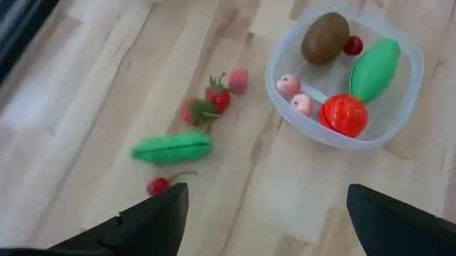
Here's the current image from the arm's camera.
Sliding a ruler held flat across the picture from its bottom edge upward, which of the strawberry located at (219, 97) or the tupperware located at (365, 144) does the ruler reach first?
the tupperware

Judged from the camera's view, is the sentence 'the strawberry located at (219, 97) is not on the gripper's left' true or false?
false

If you sort the tupperware located at (365, 144) and the strawberry located at (219, 97) by negative x ascending, which is at index 0, the strawberry located at (219, 97) or the tupperware located at (365, 144)?
the tupperware

After spinning the image a half circle, would the tupperware located at (365, 144) lie left or right of centre?
left

